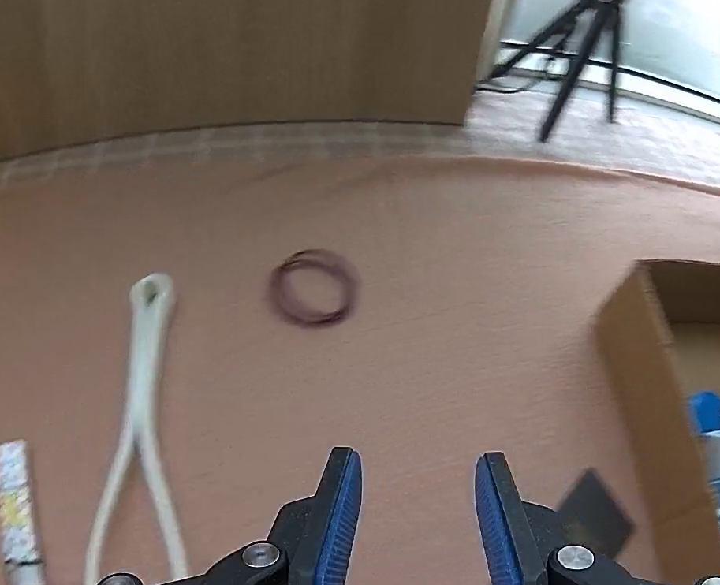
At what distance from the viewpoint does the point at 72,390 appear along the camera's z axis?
244mm

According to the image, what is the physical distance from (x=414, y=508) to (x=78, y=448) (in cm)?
18.6

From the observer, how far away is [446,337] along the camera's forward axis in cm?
29.5

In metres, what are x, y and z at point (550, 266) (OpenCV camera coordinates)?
(0.140, -0.021, 0.340)

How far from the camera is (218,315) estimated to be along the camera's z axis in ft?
0.938

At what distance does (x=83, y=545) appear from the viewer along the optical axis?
19.6 cm

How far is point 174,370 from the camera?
0.857ft

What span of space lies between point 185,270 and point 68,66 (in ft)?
0.847

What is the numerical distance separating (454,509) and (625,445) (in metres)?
0.123

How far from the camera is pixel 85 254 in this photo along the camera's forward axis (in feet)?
0.987

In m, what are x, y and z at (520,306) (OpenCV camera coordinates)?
(0.108, 0.009, 0.315)

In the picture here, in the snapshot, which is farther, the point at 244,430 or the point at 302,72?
the point at 302,72

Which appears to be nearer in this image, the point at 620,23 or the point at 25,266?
the point at 25,266

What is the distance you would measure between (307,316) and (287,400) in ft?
0.183

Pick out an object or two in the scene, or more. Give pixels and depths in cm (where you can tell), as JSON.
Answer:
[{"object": "white cord", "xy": [144, 421]}, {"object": "patterned tube", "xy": [18, 519], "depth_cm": 19.5}]

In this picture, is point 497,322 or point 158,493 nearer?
point 158,493

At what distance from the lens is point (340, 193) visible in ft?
1.171

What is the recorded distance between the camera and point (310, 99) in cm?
40.5
